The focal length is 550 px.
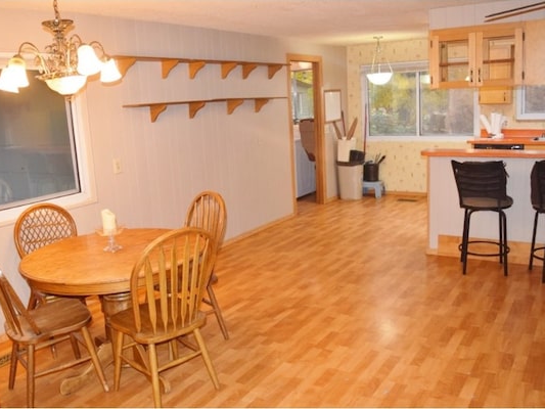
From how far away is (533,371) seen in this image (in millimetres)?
2893

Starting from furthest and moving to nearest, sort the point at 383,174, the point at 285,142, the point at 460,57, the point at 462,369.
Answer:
the point at 383,174 → the point at 285,142 → the point at 460,57 → the point at 462,369

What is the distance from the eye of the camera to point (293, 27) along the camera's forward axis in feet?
18.5

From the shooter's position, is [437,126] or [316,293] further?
[437,126]

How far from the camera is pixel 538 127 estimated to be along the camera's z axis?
6655 millimetres

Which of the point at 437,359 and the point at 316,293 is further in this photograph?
the point at 316,293

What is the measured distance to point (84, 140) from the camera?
4.18 m

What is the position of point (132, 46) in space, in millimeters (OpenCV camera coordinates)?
(-1183, -1334, 4597)

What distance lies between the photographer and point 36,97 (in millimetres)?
4033

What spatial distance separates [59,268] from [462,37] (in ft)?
13.5

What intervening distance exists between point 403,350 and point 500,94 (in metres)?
4.40

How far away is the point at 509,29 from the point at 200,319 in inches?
157

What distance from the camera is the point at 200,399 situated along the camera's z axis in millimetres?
2793

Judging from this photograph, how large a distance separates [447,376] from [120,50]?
346cm

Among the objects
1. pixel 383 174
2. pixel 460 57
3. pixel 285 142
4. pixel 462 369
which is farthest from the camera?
pixel 383 174

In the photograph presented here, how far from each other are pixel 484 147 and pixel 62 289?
5.18m

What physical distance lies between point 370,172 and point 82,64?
6109mm

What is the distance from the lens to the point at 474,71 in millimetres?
5047

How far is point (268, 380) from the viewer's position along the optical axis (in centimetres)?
294

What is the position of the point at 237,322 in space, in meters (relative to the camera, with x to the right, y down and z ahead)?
(-0.24, 0.81, 3.73)

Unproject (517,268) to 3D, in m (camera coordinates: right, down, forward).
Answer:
(2.06, 0.54, 4.61)

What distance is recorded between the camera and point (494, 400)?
8.67ft

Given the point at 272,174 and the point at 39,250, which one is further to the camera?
the point at 272,174
